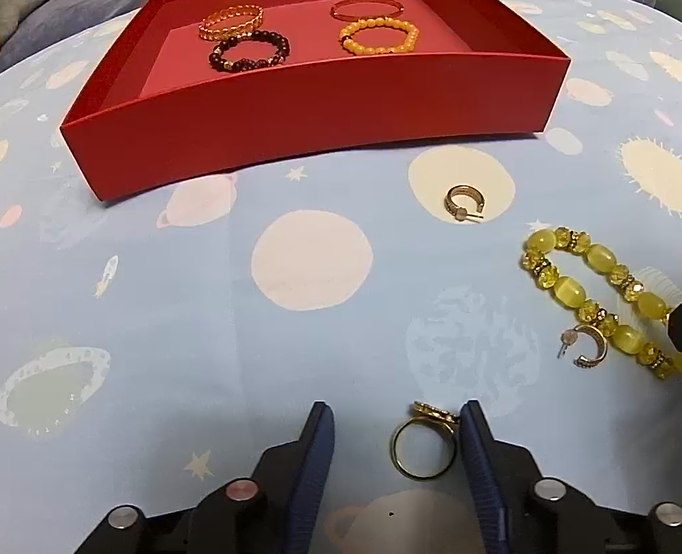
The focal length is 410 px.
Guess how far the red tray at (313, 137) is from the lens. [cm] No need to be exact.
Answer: Estimated at 18 centimetres.
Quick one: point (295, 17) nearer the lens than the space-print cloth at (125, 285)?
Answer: nope
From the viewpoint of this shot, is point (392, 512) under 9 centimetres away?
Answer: nope
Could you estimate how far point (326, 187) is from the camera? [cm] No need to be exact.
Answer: I'd say 18 centimetres.
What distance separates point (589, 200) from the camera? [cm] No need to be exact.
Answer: It's 18 centimetres away.
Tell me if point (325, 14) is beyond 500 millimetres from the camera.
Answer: nope
